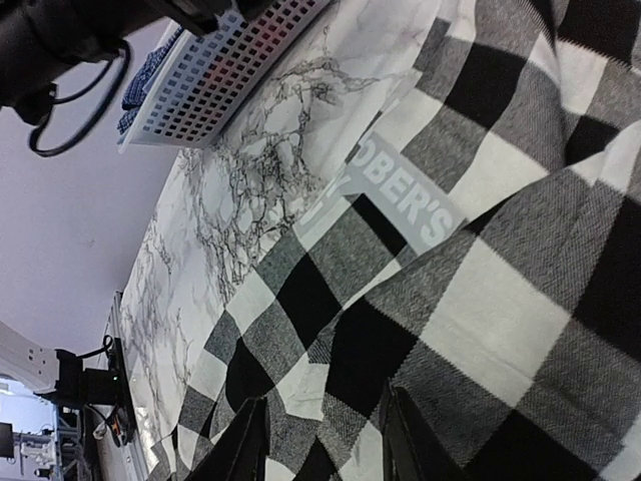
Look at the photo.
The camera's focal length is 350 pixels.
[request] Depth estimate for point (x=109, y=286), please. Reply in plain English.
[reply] It's roughly 0.63 m from the lens.
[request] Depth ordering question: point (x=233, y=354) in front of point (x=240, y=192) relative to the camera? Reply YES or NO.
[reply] YES
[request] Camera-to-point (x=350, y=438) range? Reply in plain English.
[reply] About 0.12 m.
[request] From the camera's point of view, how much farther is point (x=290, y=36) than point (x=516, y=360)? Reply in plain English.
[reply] About 0.22 m further away.
